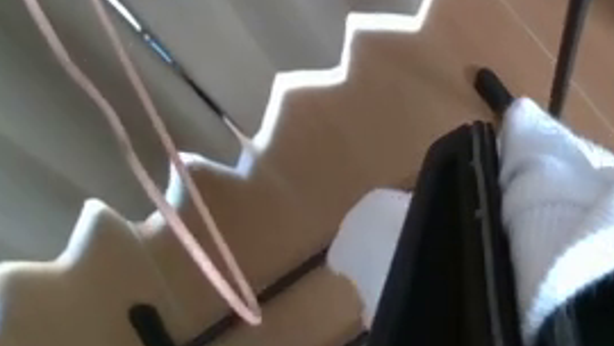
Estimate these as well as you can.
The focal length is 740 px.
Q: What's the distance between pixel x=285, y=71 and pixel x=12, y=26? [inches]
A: About 20.6 inches apart.
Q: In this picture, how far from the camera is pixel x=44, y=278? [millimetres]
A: It's 1450 millimetres away.
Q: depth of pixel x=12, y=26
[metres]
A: It's about 0.963 metres away.
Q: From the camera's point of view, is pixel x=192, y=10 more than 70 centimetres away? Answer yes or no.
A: Yes
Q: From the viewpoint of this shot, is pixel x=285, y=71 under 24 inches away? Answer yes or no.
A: No
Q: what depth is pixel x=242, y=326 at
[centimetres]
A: The camera is 133.1 centimetres from pixel x=242, y=326.
